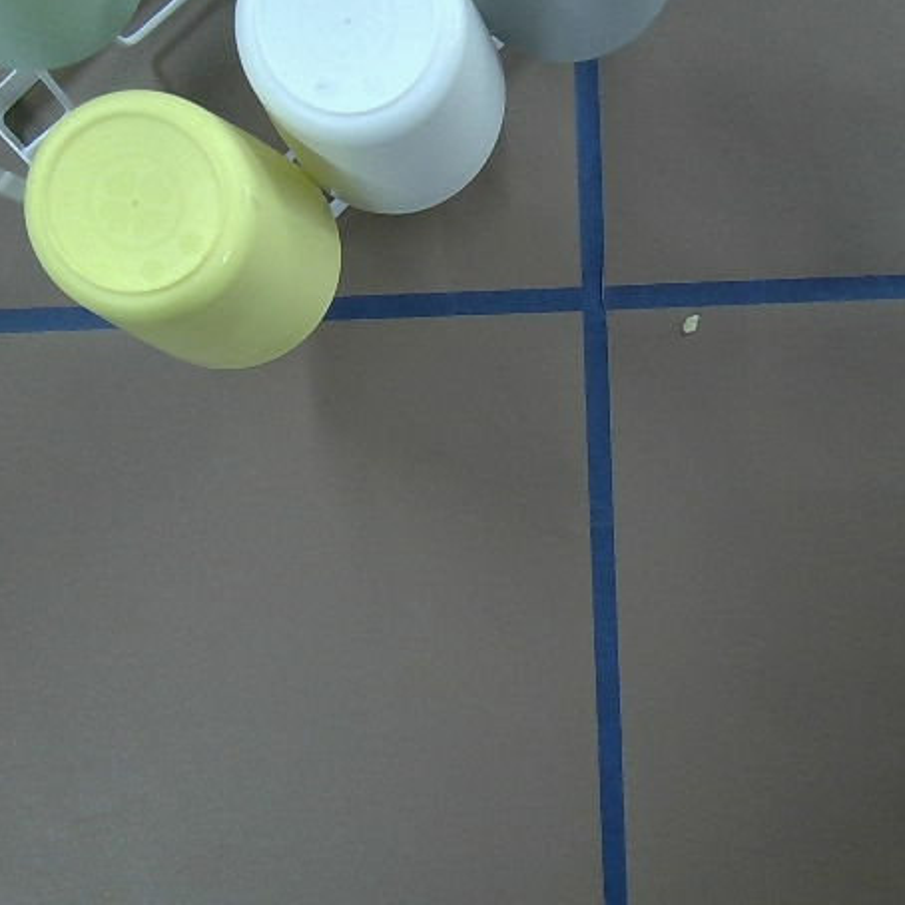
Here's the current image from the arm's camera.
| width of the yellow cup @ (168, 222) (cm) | 5.9 |
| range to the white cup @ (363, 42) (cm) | 22.7 |
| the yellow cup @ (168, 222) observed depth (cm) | 22.6 |
